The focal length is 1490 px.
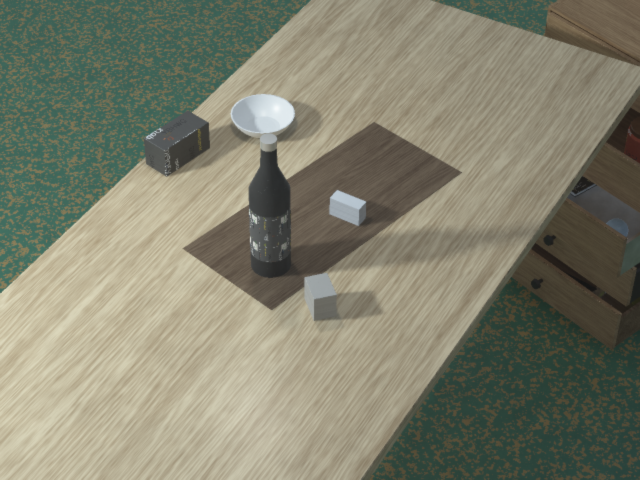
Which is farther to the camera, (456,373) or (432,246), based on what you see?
(456,373)

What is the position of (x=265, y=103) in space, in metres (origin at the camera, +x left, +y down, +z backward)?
(0.115, -0.288, -3.151)

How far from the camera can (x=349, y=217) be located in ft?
9.511

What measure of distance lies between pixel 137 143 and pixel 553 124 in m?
1.538

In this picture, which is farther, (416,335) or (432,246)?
(432,246)

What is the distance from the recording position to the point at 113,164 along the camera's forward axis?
13.863 feet

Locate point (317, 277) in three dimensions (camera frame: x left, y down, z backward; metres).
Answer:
(0.005, 0.068, -2.714)

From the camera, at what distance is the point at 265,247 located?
107.86 inches

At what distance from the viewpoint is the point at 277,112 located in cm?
314.4

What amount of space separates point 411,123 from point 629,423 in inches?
37.36

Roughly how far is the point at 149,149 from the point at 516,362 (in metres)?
1.170

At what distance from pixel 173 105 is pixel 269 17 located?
0.540 m

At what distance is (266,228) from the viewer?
8.882 ft

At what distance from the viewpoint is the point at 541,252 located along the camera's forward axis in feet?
12.958

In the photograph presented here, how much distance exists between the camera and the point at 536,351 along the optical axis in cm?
369.9

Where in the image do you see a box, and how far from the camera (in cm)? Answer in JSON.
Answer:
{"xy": [177, 143], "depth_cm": 298.2}

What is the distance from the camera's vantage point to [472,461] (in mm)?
3441

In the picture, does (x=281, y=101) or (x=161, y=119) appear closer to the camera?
(x=281, y=101)

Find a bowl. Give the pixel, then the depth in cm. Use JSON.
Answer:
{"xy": [262, 115], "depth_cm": 315.0}
